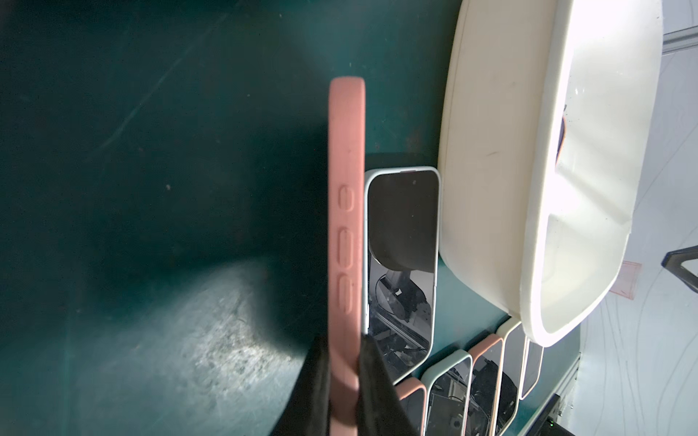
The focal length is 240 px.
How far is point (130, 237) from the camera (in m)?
0.089
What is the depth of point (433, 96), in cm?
17.5
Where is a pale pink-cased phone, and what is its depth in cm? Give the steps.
Pixel: (347, 88)
Edge pixels: (328, 256), (362, 256)
Size in pixels = 362 - 328 = 34 px
Real size ≈ 1.1 cm
Depth = focal length · real size / size in pixels = 240 · 1.1 / 34 = 7.8 cm
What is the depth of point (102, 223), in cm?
8.4
